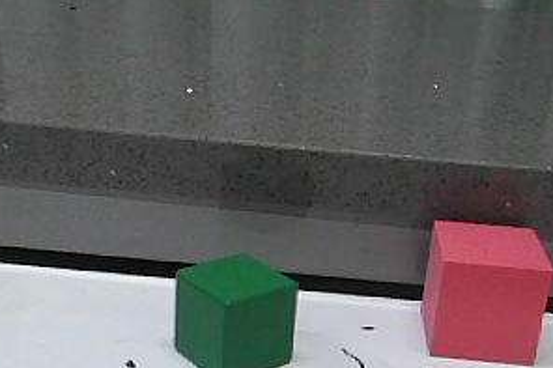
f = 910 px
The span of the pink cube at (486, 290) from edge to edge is 7.0 centimetres.
